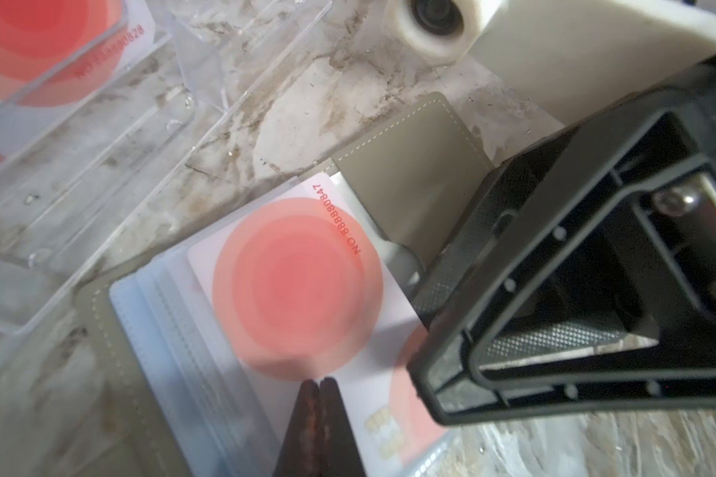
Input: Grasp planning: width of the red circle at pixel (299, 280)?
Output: Around 5.3 centimetres.
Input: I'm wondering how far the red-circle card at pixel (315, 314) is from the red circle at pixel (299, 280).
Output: Around 1.1 centimetres.
